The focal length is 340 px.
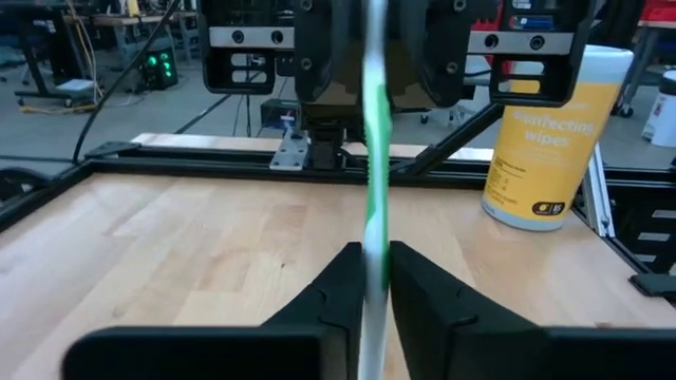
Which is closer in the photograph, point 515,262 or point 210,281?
point 210,281

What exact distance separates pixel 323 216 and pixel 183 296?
0.190 metres

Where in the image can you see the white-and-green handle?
(372, 168)

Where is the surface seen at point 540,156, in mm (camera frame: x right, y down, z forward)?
(229, -42, 390)

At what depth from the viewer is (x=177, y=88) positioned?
4.462 meters

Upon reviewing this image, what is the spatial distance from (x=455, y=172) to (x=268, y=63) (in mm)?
428

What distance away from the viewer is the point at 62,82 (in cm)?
384.5

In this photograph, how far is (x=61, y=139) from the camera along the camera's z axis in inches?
113.53

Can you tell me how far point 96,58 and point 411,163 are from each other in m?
4.965

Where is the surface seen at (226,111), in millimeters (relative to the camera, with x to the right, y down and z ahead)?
(-1218, -876, 3637)

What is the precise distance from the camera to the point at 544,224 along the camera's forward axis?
422 millimetres

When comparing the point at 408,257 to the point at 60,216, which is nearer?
the point at 408,257

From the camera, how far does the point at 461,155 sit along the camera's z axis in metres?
0.597

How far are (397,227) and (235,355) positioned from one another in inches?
15.95

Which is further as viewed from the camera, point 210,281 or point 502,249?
point 502,249

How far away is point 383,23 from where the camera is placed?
9.7 centimetres

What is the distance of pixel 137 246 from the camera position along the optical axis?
38.1cm

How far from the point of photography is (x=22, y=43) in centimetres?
358.1
